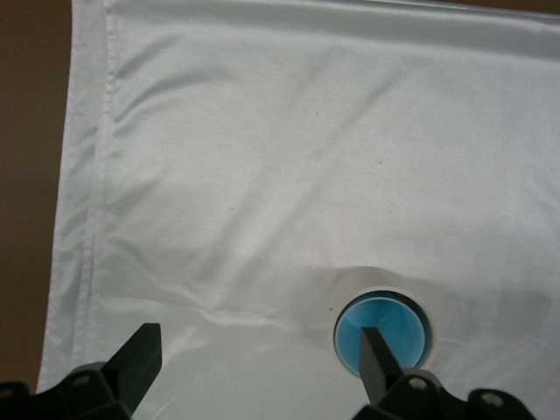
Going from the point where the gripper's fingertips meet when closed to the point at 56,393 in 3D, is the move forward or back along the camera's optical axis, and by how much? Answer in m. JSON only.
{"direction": "back", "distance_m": 0.063}

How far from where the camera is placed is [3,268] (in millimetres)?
420

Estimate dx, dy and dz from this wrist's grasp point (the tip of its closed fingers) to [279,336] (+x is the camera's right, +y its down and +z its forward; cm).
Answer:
(0.7, 8.0, 22.7)

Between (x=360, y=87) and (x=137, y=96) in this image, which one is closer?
(x=360, y=87)

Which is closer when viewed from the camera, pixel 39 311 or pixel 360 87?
pixel 360 87

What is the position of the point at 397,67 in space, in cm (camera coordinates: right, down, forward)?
(12.1, -15.4, 35.5)

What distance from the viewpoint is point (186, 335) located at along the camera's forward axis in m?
0.402

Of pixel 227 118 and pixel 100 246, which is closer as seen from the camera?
pixel 227 118

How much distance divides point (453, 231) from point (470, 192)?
0.148ft

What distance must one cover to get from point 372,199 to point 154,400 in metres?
0.356

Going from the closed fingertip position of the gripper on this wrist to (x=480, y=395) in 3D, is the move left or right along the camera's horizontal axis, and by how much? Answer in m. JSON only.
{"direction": "right", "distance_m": 0.068}

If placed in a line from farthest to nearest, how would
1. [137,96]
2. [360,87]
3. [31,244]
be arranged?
[31,244] → [137,96] → [360,87]

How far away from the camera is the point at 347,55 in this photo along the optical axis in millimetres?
358

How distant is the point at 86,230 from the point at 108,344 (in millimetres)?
142

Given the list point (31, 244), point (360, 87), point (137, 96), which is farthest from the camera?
point (31, 244)

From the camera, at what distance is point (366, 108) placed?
0.361 metres

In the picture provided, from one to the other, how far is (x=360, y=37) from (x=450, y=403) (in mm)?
353

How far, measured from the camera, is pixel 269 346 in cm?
39.4

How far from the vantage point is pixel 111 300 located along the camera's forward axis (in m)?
0.407

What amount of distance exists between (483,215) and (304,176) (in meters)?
0.195

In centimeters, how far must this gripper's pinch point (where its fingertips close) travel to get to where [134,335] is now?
5.8

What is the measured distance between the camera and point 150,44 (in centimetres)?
37.7

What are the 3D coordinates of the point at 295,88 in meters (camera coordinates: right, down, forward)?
(0.014, -0.135, 0.367)

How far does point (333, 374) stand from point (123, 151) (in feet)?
1.160

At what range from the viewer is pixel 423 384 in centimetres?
10.3

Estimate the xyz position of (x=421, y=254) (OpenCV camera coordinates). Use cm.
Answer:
(15.1, 4.4, 36.8)

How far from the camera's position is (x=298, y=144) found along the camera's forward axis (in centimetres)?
37.2
